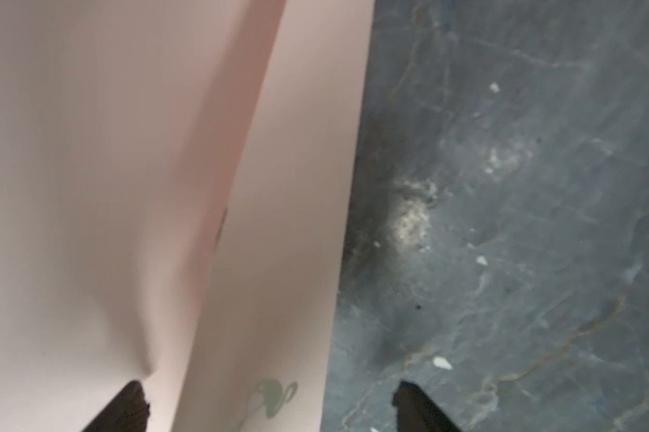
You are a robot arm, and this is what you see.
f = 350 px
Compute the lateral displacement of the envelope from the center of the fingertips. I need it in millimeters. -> Left 36 mm.
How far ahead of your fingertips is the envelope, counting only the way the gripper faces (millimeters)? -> 19 mm.
